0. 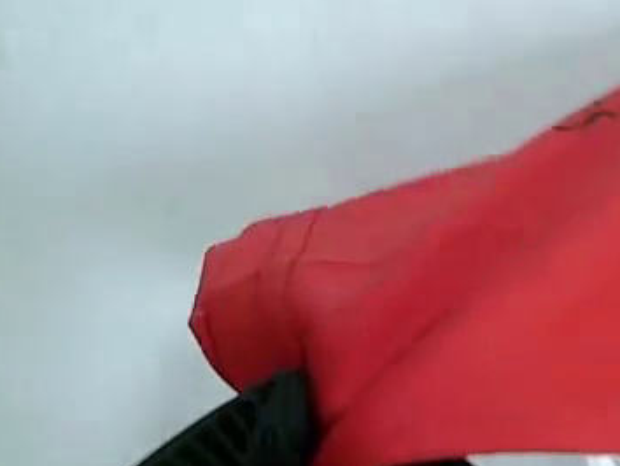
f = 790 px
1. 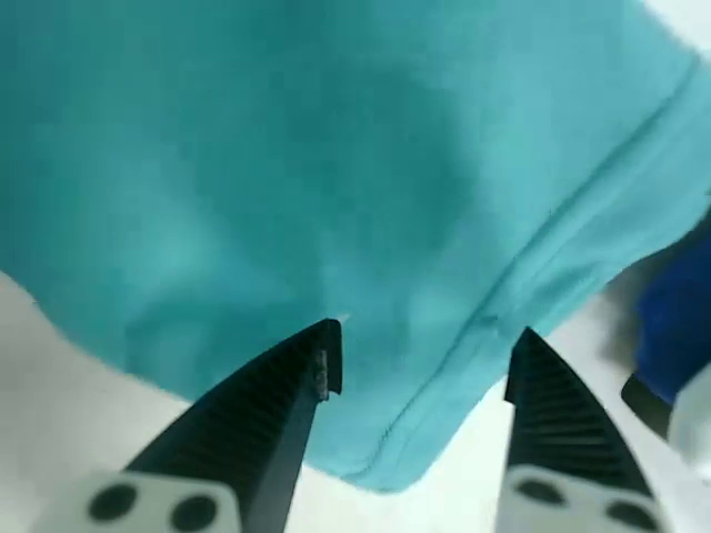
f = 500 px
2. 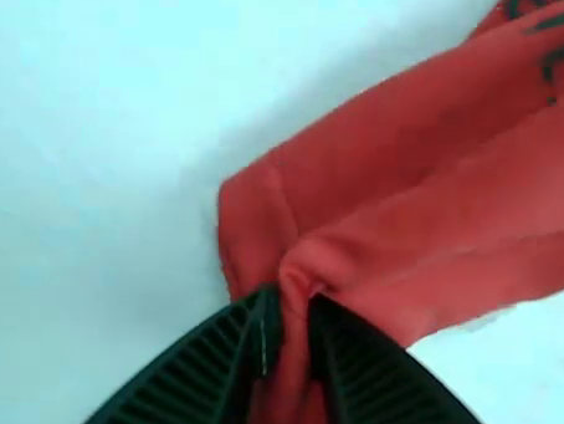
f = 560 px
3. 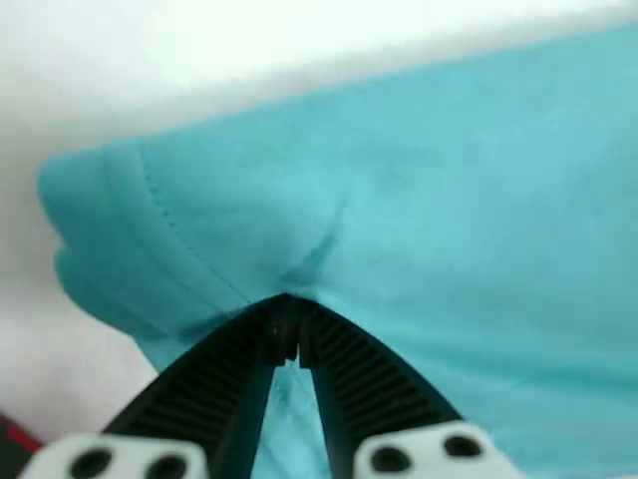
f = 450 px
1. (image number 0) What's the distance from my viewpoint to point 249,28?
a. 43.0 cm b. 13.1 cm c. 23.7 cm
c. 23.7 cm
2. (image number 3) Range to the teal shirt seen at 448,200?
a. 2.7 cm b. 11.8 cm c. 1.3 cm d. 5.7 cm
b. 11.8 cm
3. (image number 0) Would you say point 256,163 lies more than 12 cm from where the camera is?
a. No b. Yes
b. Yes
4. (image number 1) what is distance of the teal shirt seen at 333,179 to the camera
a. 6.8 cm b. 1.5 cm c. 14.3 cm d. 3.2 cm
c. 14.3 cm
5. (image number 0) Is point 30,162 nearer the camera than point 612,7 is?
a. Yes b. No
b. No
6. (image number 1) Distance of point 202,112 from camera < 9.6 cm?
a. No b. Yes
a. No
